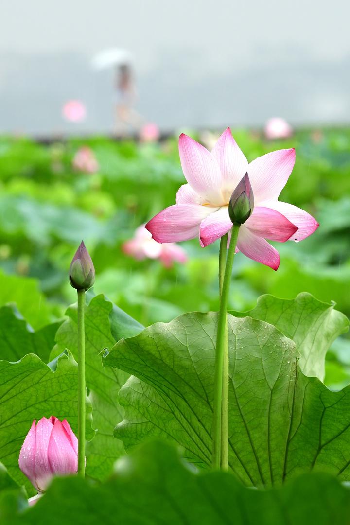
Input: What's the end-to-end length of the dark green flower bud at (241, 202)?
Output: 7 cm
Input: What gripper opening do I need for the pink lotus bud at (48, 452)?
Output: 8 cm
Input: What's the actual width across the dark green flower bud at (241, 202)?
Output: 3 cm
